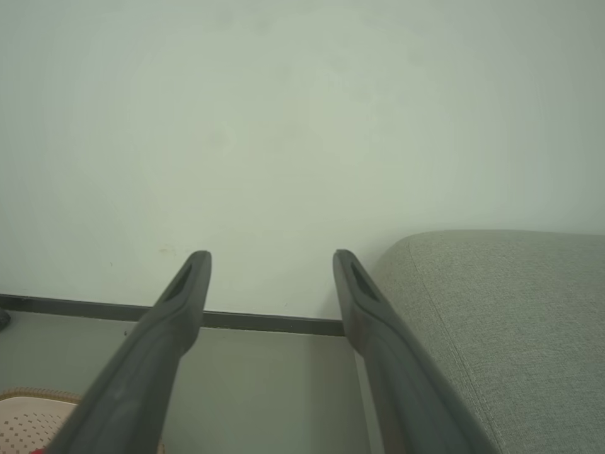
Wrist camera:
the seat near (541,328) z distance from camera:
28.1 cm.
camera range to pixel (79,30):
39.4 cm.
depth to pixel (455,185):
48.2 cm.
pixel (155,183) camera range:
49.9 cm.
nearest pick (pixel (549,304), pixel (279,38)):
Pixel (549,304).
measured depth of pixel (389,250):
50.3 cm.
